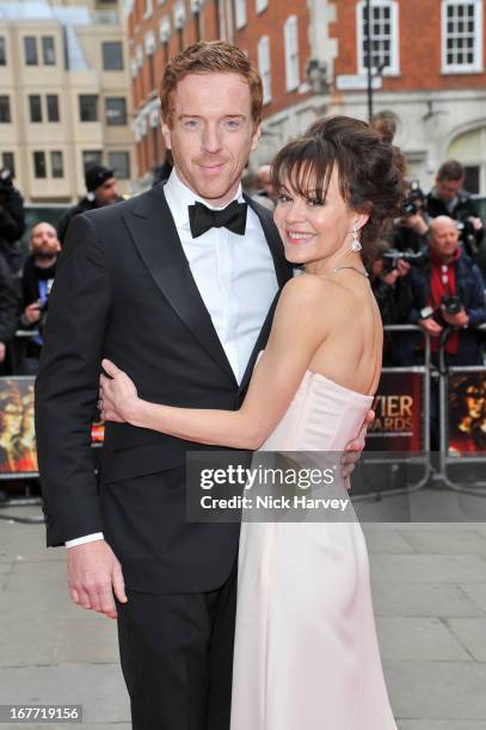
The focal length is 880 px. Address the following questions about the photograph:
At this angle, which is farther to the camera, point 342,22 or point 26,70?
point 26,70

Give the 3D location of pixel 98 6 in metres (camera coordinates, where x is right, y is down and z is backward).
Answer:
(-10.05, -24.96, -61.06)

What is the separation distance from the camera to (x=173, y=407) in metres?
2.12

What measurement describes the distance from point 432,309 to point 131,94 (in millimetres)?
53092

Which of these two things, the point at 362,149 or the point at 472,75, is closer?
the point at 362,149

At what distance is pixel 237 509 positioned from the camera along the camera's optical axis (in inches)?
88.7

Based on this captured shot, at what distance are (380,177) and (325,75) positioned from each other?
25.1m

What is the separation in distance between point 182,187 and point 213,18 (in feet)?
113

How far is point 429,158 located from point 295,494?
24928 mm

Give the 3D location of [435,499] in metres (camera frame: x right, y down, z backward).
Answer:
(1.48, 1.03, -6.75)

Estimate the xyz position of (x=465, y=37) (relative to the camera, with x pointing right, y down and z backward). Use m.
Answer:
(6.74, -9.95, -26.66)

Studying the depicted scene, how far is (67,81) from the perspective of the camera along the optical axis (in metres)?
57.2

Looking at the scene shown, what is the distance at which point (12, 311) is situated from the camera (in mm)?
6582

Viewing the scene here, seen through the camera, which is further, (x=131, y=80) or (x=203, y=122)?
(x=131, y=80)

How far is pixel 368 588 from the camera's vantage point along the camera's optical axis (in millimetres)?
2291

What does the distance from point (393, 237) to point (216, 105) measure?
534 cm

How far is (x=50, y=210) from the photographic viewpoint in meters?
9.70

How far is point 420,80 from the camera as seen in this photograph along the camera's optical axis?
26156 millimetres

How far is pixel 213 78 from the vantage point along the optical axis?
2.19 m

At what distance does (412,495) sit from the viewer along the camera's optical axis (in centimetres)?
688

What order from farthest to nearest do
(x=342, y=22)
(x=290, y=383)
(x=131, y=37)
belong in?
(x=131, y=37)
(x=342, y=22)
(x=290, y=383)

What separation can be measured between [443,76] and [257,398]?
26.3 metres

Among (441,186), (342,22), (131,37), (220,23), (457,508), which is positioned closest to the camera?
(457,508)
